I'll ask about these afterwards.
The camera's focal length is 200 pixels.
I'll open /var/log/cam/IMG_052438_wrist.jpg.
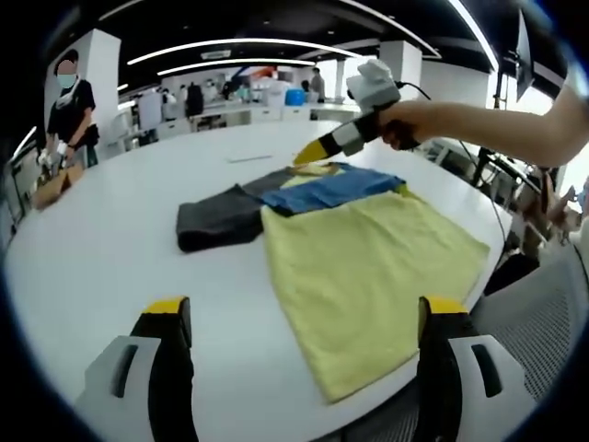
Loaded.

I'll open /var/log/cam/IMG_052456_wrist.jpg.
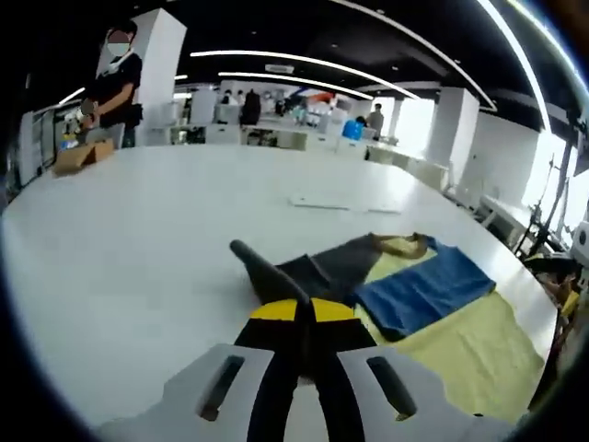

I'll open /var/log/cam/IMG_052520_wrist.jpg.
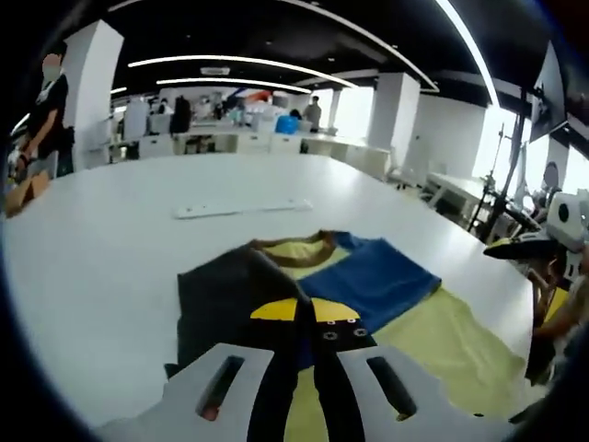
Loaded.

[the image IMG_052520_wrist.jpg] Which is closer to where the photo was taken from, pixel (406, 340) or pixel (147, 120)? pixel (406, 340)
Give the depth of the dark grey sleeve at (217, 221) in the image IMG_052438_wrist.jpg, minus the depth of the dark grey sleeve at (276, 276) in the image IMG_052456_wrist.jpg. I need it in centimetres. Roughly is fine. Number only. 14
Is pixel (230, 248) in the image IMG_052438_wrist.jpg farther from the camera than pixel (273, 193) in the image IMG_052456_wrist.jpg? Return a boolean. False
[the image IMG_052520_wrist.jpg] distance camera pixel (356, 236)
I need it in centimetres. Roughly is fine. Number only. 35
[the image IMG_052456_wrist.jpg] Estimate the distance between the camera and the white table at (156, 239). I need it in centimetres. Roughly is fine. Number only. 24
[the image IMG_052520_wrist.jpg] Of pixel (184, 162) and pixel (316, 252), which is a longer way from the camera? pixel (184, 162)
